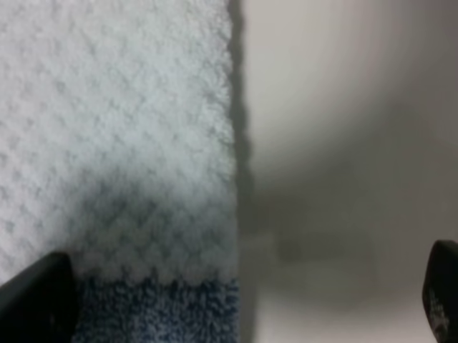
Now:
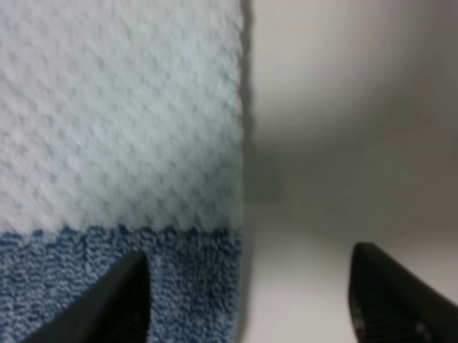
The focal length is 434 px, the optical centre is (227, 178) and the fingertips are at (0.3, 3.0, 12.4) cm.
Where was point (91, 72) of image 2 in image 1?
[48, 97]
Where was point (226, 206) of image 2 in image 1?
[214, 254]
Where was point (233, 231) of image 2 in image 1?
[224, 285]
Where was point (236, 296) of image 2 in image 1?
out of view
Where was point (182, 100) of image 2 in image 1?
[160, 127]
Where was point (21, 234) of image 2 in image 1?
out of view
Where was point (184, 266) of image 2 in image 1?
[167, 328]
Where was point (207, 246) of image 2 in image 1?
[193, 304]
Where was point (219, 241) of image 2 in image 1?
[205, 299]
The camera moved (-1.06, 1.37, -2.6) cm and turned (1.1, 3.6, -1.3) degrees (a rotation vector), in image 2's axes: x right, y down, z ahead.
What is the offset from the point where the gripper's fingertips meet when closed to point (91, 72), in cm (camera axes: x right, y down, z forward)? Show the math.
Same point in image 1: (48, 97)
Lens distortion: small
With the camera's turn undone = (48, 97) rotated by (-1.1, -3.6, 1.3) degrees = (18, 99)
Shift in x = 18 - 91 = -73 px
Pixels from centre = 18 - 227 = -209 px
Depth = (focal length * move right - pixels from centre * move ahead) / shift = (434 * (-1.06) - (-209) * (-2.6)) / (-73) = (-460.04 - 543.4) / (-73) = -1003.44 / (-73) = 13.7 cm
Right of the camera = (x - centre x) * depth / focal length = (91 - 227) * 13.7 / 434 = -4.3 cm
Down from the camera = (y - centre y) * depth / focal length = (72 - 178) * 13.7 / 434 = -3.3 cm
From the fingertips = (right, down, depth) - fingertips = (-4.3, -3.3, 13.7) - (0.3, 3.0, 12.4) = (-4.6, -6.3, 1.3) cm
Is that point where the fingertips would close? no
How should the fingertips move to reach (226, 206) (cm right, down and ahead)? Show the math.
Same point in image 1: (214, 254)
Lens distortion: small
With the camera's turn undone = (214, 254) rotated by (-1.1, -3.6, 1.3) degrees = (185, 262)
Shift in y = 262 - 206 = 56 px
Pixels from centre = 262 - 178 = 84 px
Depth = (focal length * move down - pixels from centre * move ahead) / shift = (434 * 1.37 - 84 * (-2.6)) / 56 = (594.58 - (-218.4)) / 56 = 812.98 / 56 = 14.5 cm
Right of the camera = (x - centre x) * depth / focal length = (226 - 227) * 14.5 / 434 = 0.0 cm
Down from the camera = (y - centre y) * depth / focal length = (206 - 178) * 14.5 / 434 = 0.9 cm
From the fingertips = (right, down, depth) - fingertips = (0.0, 0.9, 14.5) - (0.3, 3.0, 12.4) = (-0.3, -2.1, 2.1) cm
Is that point where the fingertips would close? no
